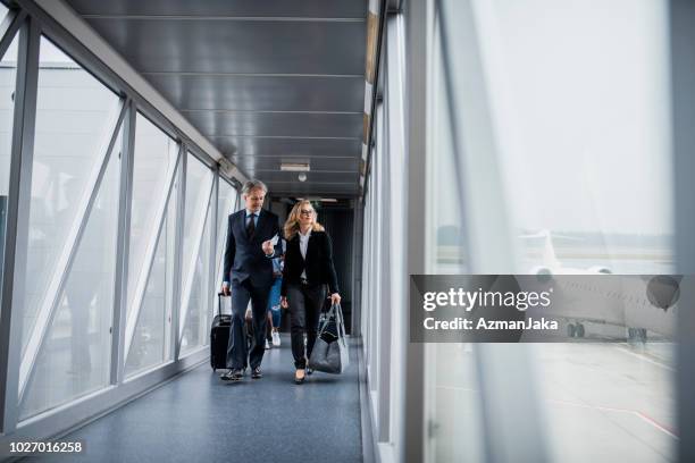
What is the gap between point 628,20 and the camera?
0.61 meters

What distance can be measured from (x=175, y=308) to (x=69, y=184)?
233 centimetres

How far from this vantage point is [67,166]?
348 cm

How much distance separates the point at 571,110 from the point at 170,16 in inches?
119

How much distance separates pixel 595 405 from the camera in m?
0.62

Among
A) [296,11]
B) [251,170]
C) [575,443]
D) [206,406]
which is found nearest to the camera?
[575,443]

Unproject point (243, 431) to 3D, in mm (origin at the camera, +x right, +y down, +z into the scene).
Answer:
(-588, 1134, 3236)

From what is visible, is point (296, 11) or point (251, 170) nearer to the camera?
point (296, 11)

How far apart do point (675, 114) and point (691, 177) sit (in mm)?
64

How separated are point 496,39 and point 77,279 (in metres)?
3.35

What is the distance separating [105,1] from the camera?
9.98ft

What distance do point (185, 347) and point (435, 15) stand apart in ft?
17.2

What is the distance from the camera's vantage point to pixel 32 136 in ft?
9.69

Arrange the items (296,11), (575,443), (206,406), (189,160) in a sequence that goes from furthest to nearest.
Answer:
(189,160) > (206,406) > (296,11) > (575,443)

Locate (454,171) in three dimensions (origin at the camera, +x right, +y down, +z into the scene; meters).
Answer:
(0.24, -0.13, 1.26)

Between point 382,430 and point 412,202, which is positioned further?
point 382,430

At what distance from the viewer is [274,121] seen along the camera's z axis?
5.41 m

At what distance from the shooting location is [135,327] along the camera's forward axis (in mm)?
4562

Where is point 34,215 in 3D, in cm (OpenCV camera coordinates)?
(-169, -9, 308)

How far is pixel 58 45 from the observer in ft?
10.7

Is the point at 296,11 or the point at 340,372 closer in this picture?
the point at 296,11

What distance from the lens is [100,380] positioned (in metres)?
3.89

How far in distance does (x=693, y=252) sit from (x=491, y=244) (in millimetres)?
436
